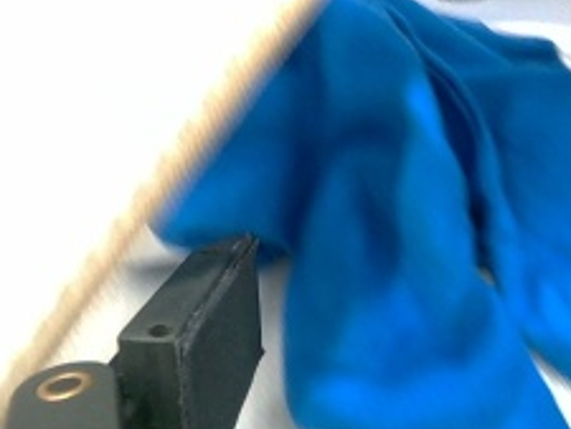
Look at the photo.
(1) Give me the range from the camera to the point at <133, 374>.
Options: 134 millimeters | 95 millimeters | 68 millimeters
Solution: 68 millimeters
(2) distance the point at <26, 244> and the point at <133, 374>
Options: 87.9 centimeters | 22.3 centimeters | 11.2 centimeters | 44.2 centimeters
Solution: 11.2 centimeters
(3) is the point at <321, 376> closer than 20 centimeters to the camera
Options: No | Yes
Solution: Yes
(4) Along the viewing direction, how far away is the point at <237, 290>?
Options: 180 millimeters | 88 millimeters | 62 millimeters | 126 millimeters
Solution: 88 millimeters
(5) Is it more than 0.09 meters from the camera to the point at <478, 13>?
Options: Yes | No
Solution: Yes
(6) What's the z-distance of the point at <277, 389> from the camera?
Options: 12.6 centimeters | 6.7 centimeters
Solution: 12.6 centimeters
